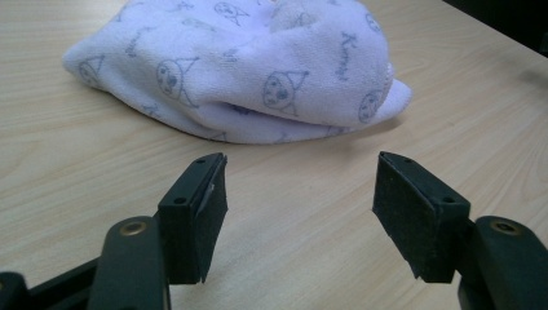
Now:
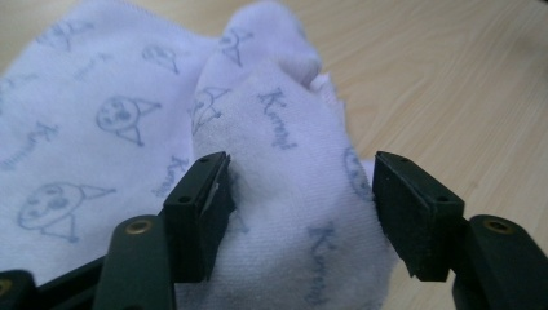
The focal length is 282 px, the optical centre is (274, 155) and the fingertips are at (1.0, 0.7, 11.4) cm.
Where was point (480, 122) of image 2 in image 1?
[463, 96]
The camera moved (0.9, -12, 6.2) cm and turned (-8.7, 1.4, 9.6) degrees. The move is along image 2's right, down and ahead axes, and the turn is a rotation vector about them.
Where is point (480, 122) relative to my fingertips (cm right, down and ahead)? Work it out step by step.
In image 1: (463, 96)
Lens distortion: small
Corrected for the turn = (463, 96) rotated by (8.7, -1.4, -9.6) degrees = (446, 19)
Shift in y = 19 - 122 = -103 px
Pixels from centre = 19 - 155 = -136 px
Depth = (focal length · move down - pixels from centre · move ahead) / shift = (282 · (-12) - (-136) · 6.2) / (-103) = (-3384 - (-843.2)) / (-103) = -2540.8 / (-103) = 24.7 cm
Right of the camera ≈ 18.3 cm
Down from the camera ≈ -3.0 cm
Offset = (right, down, depth) - fingertips = (18.3, -3.0, 24.7) - (1.0, 0.7, 11.4) = (17.3, -3.7, 13.3) cm
Between the fingers? no
